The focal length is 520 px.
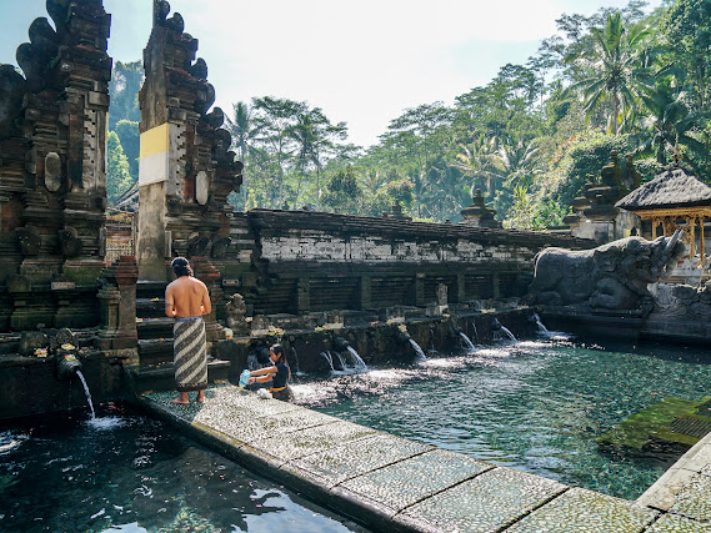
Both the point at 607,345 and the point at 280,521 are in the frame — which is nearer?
the point at 280,521

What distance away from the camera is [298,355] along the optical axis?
953 cm

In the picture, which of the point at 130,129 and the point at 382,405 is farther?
the point at 130,129

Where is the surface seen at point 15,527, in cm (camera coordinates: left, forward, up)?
(225, 342, -173)

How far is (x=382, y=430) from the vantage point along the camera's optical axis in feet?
21.3

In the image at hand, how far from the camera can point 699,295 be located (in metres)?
12.8

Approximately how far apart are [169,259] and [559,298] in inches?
460

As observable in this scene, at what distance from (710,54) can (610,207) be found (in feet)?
51.4

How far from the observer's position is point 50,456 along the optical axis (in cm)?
467

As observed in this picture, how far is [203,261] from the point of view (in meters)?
7.96

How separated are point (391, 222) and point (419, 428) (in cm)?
748

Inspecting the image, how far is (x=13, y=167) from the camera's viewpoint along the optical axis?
722 cm

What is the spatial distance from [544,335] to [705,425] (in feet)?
27.5

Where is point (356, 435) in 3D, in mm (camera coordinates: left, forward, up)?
(-12, 4551, -1490)

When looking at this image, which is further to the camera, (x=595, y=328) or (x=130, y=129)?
(x=130, y=129)

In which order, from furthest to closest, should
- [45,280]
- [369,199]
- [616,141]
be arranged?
1. [369,199]
2. [616,141]
3. [45,280]

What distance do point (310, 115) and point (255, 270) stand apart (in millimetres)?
41972

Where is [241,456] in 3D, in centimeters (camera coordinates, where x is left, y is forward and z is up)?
(94, 425, -156)

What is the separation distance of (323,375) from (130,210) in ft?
52.4

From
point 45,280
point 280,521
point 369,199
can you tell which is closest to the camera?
point 280,521

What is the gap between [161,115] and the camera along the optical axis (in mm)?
8770

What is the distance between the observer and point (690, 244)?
1805cm

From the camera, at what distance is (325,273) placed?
11.4 meters
